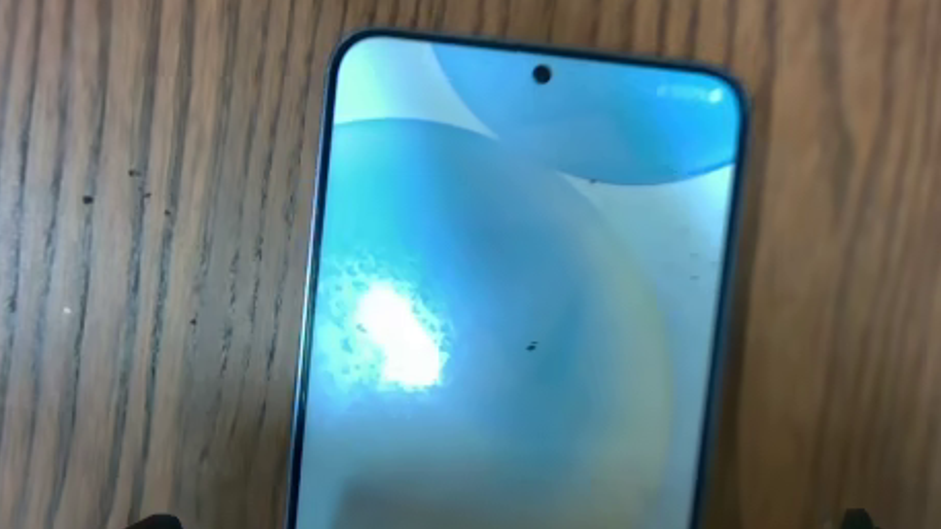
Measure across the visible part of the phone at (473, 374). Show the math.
Physical size ≈ 7.6 cm
Endpoints: (302, 357), (718, 399)
Apparent size = √((718 - 302)² + (399 - 357)²) = 418 px
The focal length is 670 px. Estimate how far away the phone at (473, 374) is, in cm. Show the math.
Distance from the camera = focal length × physical size / apparent size = 670 × 7.6 / 418 = 12.2 cm
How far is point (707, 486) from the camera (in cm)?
13.1
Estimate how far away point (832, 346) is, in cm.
13.1
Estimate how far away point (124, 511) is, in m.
0.127
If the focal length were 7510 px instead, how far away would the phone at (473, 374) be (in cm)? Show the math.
Distance from the camera = focal length × physical size / apparent size = 7510 × 7.6 / 418 = 136.5 cm
